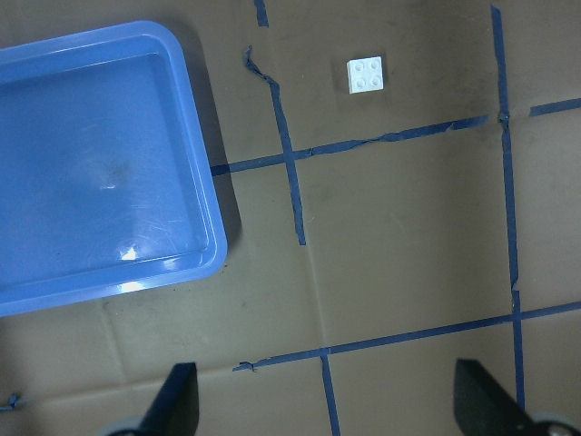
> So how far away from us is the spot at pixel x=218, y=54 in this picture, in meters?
approx. 0.433 meters
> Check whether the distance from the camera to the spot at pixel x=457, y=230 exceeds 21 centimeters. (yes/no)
yes
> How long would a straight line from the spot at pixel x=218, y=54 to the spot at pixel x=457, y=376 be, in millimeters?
approx. 389 millimeters
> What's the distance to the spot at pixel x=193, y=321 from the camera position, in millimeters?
approx. 498 millimeters
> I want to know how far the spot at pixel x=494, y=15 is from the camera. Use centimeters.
approx. 43.1 centimeters
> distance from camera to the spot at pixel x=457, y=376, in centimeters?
approx. 14.3 centimeters
